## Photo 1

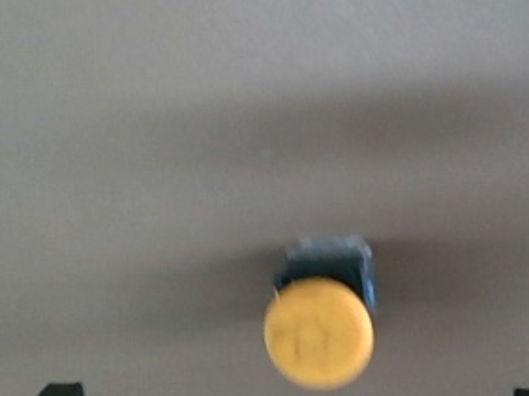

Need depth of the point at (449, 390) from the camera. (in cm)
roughly 34.4 cm
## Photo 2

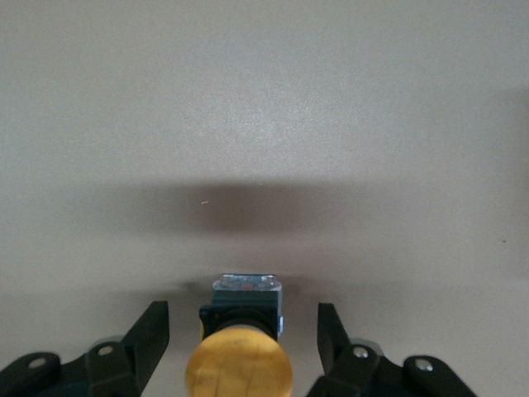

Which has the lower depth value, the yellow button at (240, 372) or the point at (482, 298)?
the yellow button at (240, 372)
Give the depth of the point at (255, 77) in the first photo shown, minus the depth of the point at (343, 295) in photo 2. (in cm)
13.5 cm
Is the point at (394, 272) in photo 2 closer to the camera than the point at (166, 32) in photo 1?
yes
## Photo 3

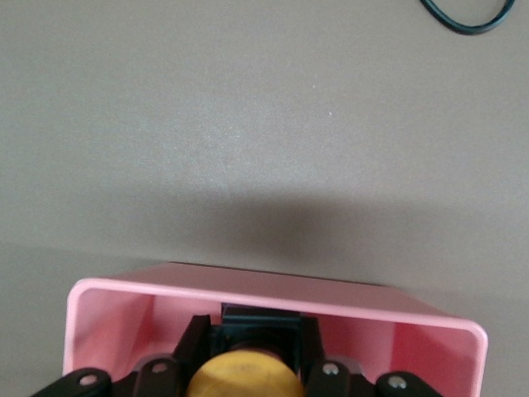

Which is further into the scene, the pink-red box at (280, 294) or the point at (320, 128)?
the point at (320, 128)
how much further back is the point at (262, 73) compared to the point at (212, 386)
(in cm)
roughly 8.7 cm
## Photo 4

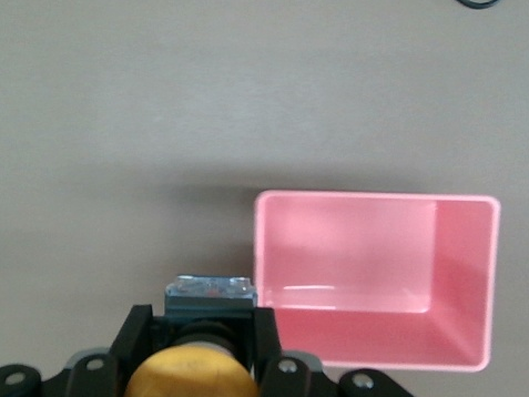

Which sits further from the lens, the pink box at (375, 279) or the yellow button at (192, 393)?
the pink box
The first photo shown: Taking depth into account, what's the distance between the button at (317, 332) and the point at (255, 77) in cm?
roughly 12.2 cm
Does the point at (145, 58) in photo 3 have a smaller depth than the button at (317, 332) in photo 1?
yes
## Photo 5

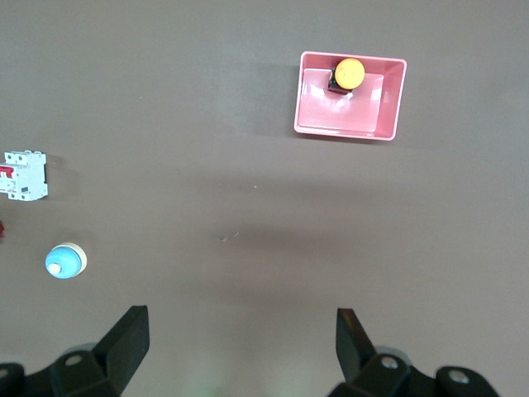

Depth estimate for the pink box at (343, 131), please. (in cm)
roughly 52.3 cm
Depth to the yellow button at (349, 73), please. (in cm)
roughly 43.1 cm
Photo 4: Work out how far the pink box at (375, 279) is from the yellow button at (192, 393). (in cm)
roughly 25.4 cm
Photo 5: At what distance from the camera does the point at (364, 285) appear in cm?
roughly 58.6 cm
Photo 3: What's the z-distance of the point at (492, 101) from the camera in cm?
roughly 19.8 cm
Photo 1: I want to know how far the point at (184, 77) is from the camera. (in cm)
roughly 33.3 cm
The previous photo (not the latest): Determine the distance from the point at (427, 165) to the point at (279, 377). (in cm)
roughly 26.2 cm
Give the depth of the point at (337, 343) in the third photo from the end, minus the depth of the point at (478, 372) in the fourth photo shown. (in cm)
-15.5 cm
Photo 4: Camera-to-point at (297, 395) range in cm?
roughly 10.6 cm
